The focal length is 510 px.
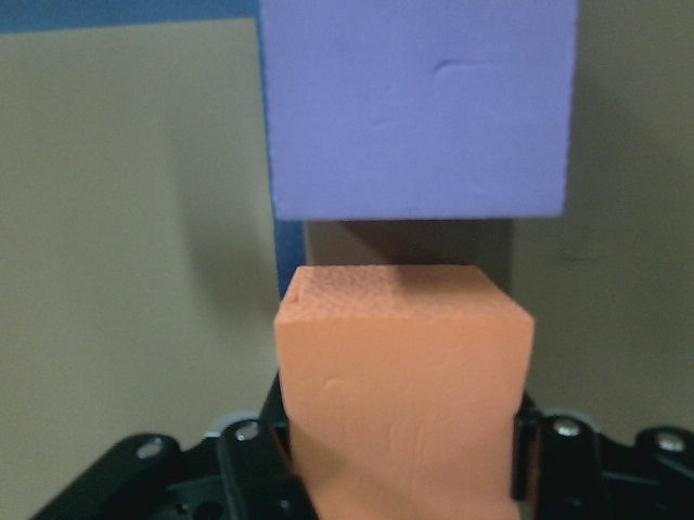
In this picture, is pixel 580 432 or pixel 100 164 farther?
pixel 100 164

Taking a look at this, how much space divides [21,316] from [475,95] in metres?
0.17

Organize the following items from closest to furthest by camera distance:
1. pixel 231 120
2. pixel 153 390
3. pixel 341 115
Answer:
pixel 341 115 → pixel 231 120 → pixel 153 390

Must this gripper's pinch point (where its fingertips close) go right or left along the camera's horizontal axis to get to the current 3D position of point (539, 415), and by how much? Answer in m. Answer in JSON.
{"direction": "right", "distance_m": 0.029}

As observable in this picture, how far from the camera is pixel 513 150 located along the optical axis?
0.10m

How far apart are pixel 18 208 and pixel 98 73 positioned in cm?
5.3

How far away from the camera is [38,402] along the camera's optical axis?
18.3 cm

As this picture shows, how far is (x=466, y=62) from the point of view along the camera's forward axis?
0.318 feet

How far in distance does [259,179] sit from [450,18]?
0.284ft

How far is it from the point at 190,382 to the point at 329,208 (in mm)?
108

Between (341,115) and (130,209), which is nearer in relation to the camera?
(341,115)

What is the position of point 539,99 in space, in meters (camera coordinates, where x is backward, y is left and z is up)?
(-0.098, -0.036, 0.031)

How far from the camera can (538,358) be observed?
0.580ft

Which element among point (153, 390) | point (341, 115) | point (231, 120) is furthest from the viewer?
point (153, 390)

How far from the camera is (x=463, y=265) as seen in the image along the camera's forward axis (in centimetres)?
16.7

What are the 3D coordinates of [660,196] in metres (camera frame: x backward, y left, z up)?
(-0.164, -0.099, 0.020)

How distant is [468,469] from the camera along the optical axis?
0.12m

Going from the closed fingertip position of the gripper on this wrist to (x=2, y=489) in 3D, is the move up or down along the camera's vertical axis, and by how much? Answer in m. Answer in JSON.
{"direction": "down", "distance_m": 0.049}

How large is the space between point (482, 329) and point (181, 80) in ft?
0.39

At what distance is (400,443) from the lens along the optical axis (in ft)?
0.40

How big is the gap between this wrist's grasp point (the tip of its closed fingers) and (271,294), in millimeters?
50

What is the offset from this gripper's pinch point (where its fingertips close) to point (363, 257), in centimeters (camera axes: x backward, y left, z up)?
(-1.0, 0.9, 3.9)

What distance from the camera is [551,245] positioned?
168mm

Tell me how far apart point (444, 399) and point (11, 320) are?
0.499 feet

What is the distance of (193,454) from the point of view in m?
0.10

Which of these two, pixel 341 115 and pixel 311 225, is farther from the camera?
pixel 311 225

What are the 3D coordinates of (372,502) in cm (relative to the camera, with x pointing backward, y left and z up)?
(-12.6, -0.4, -6.1)
